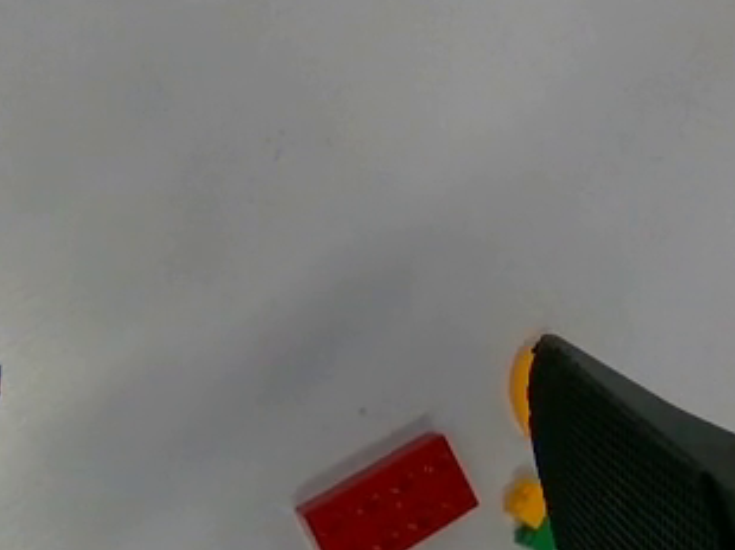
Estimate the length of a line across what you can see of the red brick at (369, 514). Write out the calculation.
Actual size ≈ 6.4 cm
Endpoints: (315, 548), (457, 460)
Apparent size = √((457 - 315)² + (548 - 460)²) = 167 px
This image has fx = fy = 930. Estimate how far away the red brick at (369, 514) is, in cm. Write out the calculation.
Distance from the camera = focal length × actual size / apparent size = 930 × 6.4 / 167 = 35.6 cm
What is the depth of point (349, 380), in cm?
37.7
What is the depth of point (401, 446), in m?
0.377
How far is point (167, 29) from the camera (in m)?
0.386
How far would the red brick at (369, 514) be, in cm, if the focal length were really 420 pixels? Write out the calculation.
Distance from the camera = focal length × actual size / apparent size = 420 × 6.4 / 167 = 16.1 cm
